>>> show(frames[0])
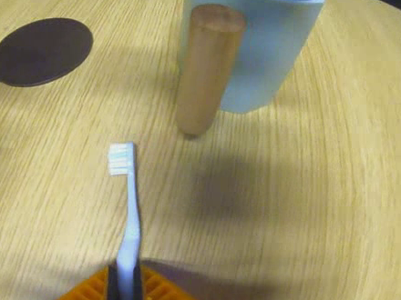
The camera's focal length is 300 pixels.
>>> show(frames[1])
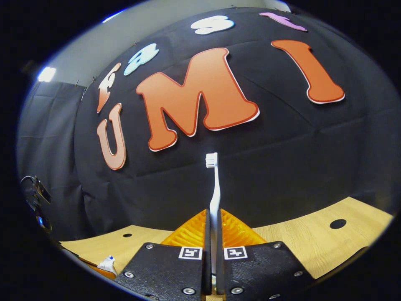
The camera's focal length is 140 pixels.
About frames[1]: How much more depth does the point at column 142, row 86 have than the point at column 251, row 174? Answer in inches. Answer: 3.7 inches
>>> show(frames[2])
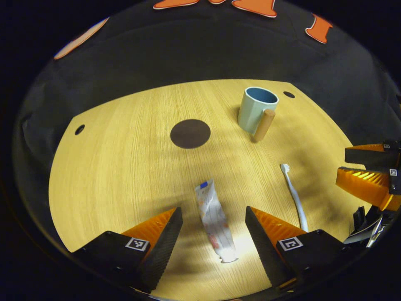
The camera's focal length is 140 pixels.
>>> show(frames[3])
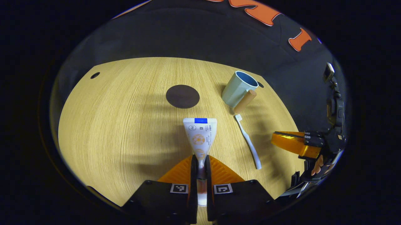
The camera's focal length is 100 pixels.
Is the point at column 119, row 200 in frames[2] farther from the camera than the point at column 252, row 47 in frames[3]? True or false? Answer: false
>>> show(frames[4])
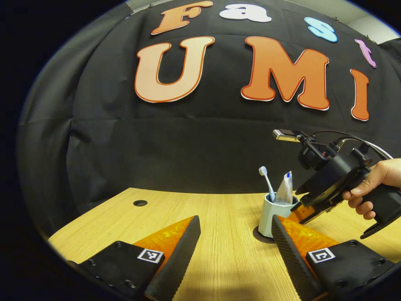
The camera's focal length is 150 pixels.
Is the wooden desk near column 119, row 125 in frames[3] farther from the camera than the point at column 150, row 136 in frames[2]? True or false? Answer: false
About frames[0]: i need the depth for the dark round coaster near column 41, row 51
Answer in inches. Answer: 8.6 inches
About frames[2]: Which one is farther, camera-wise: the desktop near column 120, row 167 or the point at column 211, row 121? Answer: the point at column 211, row 121
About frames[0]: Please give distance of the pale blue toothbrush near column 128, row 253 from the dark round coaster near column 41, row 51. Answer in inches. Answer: 8.1 inches
